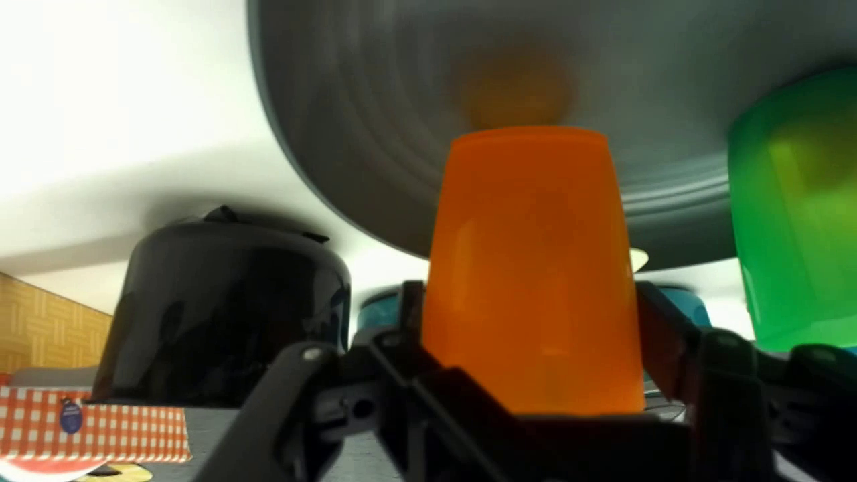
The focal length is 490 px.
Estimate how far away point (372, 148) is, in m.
0.17
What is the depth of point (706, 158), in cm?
20.4
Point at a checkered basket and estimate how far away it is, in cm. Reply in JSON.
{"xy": [101, 425], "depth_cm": 32.6}
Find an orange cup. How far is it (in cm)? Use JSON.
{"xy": [531, 267], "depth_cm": 13.4}
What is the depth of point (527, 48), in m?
0.15
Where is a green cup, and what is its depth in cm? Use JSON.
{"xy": [797, 221], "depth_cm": 14.9}
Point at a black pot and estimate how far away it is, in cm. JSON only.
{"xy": [227, 314], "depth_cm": 20.6}
